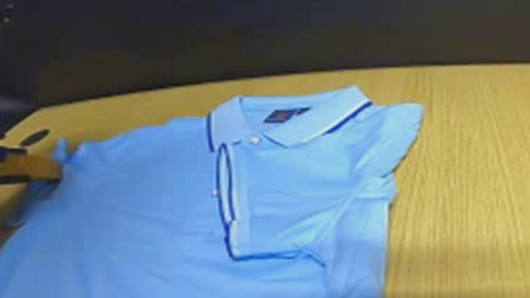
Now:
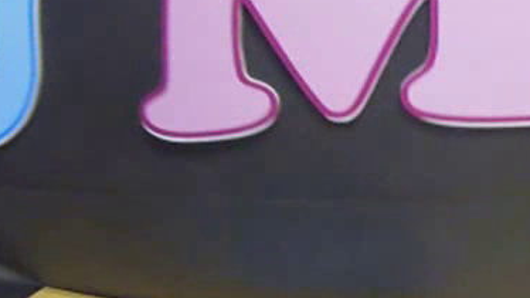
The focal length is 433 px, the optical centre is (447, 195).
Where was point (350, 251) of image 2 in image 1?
out of view
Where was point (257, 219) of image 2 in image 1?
out of view
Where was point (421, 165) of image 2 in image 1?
out of view
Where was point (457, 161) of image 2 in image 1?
out of view
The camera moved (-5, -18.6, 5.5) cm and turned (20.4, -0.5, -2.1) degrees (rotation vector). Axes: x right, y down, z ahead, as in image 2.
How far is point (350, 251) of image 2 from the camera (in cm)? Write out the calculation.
In image 1: out of view, so can't triangulate
Estimated depth ≈ 42.7 cm
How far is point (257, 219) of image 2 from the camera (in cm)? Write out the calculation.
In image 1: out of view, so can't triangulate
Estimated depth ≈ 39.6 cm
